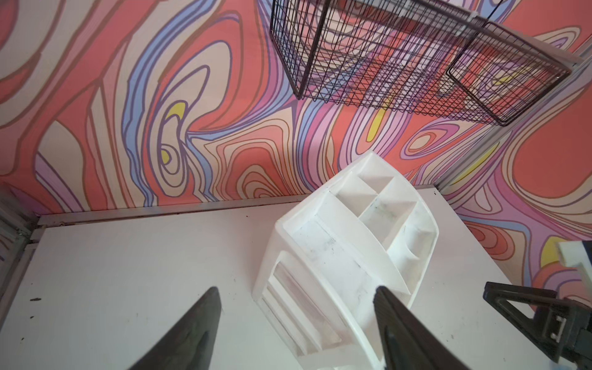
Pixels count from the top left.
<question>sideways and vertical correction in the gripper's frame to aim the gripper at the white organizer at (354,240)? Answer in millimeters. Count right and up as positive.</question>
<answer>[80, -110]</answer>
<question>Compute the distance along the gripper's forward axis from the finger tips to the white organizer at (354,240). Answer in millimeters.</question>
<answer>159</answer>
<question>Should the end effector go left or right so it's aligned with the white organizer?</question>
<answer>right</answer>
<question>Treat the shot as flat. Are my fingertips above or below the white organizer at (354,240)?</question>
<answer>below</answer>
